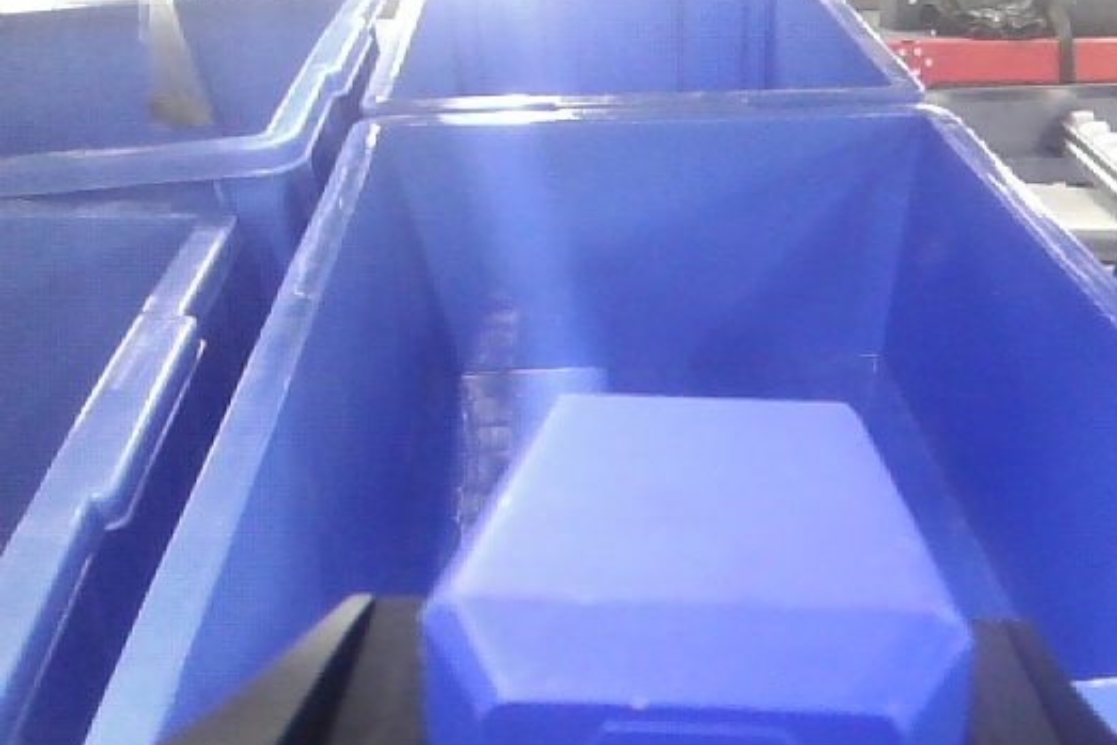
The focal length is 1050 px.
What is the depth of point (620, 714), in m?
0.072
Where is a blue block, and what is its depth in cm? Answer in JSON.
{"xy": [97, 60], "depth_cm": 77.2}
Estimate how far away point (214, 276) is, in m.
0.468
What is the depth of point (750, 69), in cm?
102.8
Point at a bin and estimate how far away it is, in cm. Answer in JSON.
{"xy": [515, 45], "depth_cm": 100.8}
